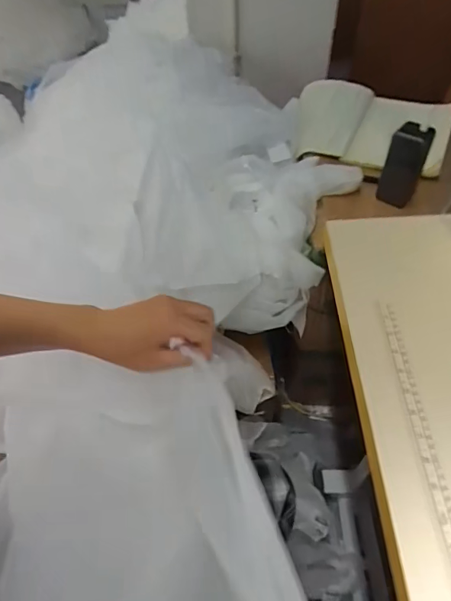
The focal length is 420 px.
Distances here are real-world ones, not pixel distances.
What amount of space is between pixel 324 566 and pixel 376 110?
1032 mm

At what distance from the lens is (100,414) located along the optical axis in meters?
0.491

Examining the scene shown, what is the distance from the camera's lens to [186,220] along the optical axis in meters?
0.785

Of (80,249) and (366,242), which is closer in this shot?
(366,242)

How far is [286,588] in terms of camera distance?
10.68 inches

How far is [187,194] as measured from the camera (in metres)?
0.782

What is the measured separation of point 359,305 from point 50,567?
0.538 metres

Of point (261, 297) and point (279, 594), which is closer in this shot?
point (279, 594)

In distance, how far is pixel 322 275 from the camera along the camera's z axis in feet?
2.405

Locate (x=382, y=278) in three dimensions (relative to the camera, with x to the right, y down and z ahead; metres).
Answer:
(0.245, -0.035, 0.653)

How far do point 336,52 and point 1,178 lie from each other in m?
1.856

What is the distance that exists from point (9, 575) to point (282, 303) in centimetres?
59.0

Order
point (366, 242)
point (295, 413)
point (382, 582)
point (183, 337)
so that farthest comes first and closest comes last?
point (295, 413), point (382, 582), point (366, 242), point (183, 337)

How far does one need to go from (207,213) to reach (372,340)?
375 mm

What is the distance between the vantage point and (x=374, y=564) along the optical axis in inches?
36.49

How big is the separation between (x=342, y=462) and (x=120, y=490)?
2.775ft

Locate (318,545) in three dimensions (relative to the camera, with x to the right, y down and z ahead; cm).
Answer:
(21.5, 56.3, 96.1)

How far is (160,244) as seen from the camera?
77.3 cm

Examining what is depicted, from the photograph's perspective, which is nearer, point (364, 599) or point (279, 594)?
point (279, 594)

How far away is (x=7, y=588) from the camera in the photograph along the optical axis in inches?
14.61

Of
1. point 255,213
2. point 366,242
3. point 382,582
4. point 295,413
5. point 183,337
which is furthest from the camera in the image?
point 295,413

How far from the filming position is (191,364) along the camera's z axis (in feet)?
1.340

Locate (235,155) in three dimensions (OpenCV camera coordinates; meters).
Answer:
(0.019, -0.276, 0.795)
